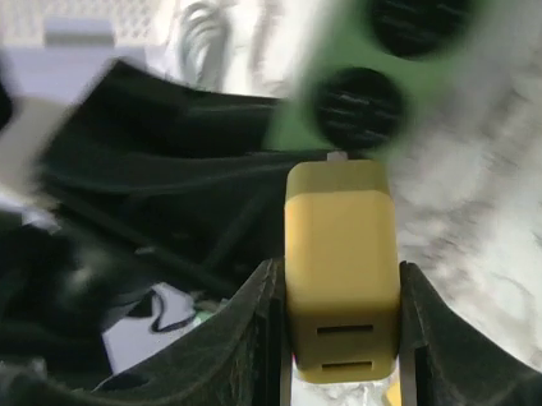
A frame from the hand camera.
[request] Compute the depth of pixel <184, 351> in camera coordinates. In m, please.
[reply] 0.089 metres
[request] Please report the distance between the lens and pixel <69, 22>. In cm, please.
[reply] 73.2 centimetres
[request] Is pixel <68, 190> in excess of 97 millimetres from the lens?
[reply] Yes
